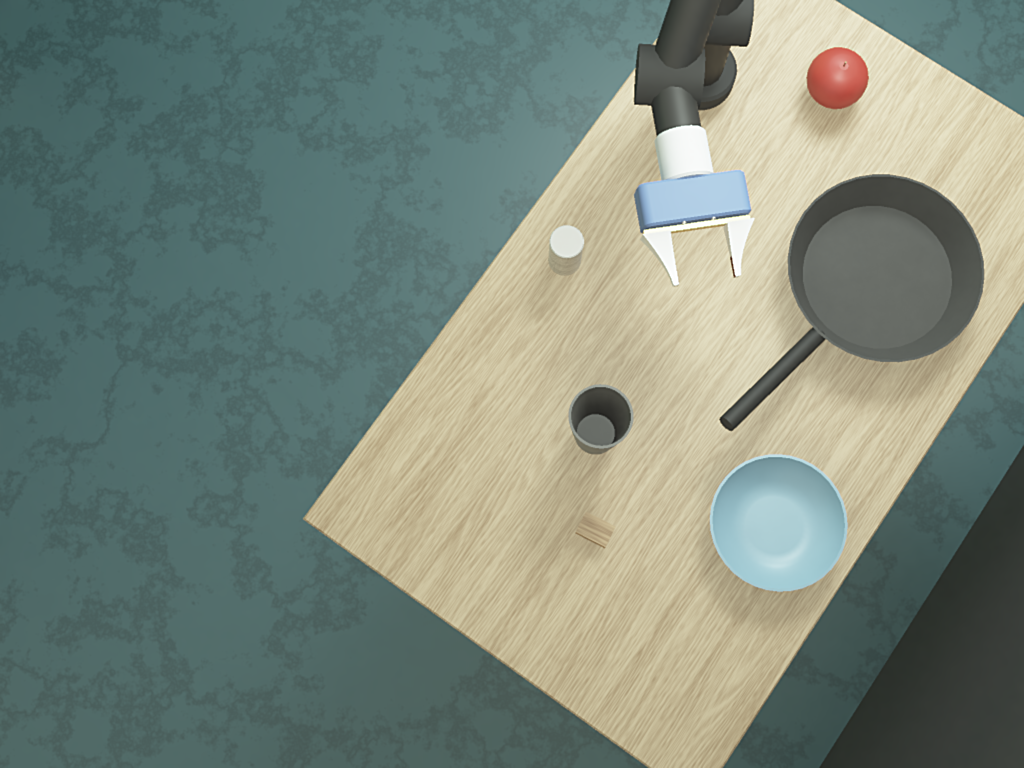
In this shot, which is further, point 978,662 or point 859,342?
point 978,662

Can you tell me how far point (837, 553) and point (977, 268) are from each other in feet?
1.293

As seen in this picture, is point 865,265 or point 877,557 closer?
point 865,265

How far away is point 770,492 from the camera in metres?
1.650

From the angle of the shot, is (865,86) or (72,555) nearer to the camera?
(865,86)

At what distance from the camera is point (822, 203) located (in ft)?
5.562

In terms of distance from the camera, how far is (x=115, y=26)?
99.22 inches

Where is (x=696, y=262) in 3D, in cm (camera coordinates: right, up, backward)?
(23.2, 15.3, -171.6)

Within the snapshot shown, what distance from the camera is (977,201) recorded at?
173.2cm

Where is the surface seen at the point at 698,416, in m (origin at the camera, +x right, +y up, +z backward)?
(0.228, -0.040, -1.675)

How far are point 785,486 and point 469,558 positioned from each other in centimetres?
39.1

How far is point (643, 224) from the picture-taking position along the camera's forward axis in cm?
153.6

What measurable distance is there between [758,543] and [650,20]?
1232 mm

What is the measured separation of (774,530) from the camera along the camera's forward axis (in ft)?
5.382

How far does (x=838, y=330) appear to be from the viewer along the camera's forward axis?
1.693 meters

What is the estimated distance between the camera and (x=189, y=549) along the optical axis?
7.594ft

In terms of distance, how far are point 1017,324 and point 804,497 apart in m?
0.947
